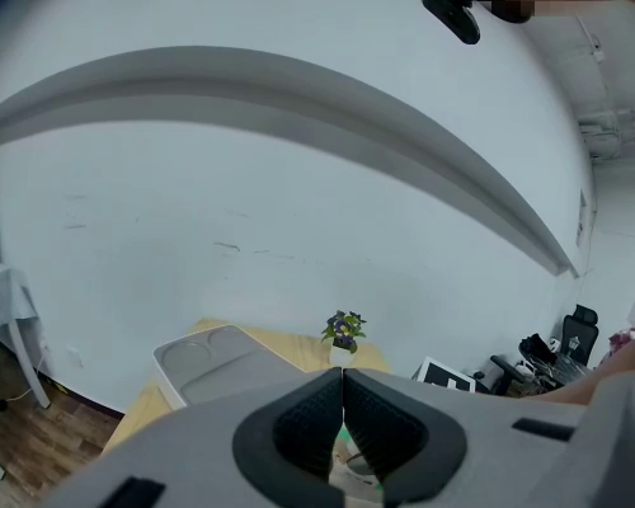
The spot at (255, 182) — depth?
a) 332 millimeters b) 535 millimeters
b) 535 millimeters
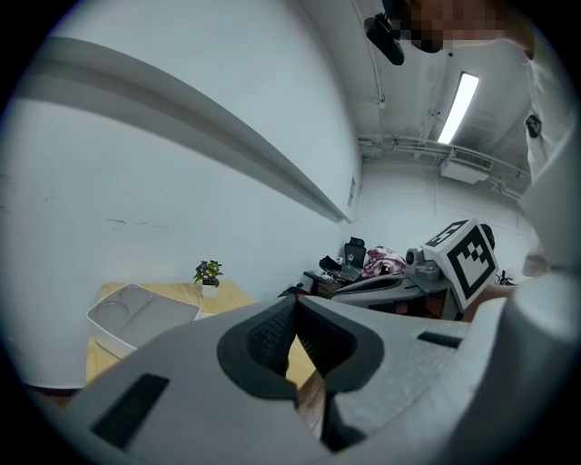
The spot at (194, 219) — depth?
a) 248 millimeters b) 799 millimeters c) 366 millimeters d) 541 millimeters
d) 541 millimeters
